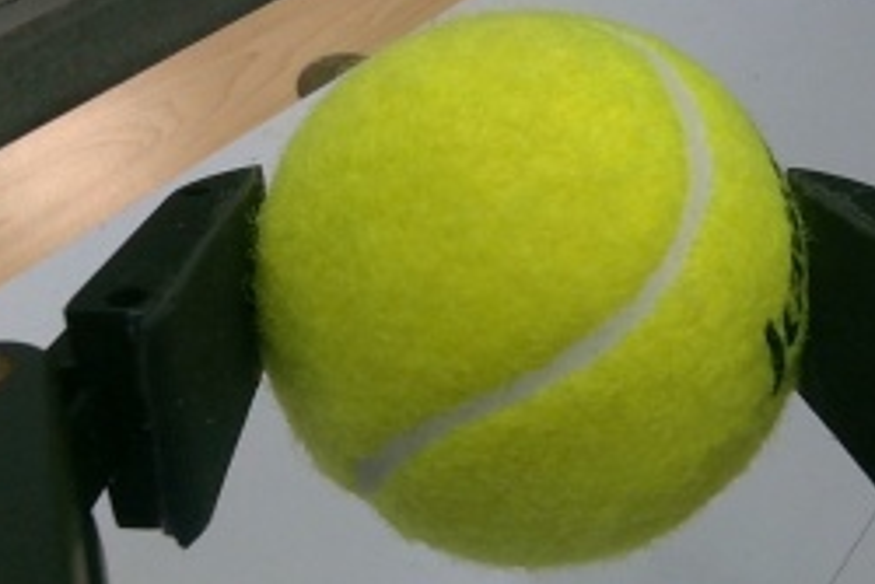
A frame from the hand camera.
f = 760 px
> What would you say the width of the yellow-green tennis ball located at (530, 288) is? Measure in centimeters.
6.7cm wide.
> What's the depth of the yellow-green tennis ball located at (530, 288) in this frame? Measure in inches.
Maybe 3.1in.
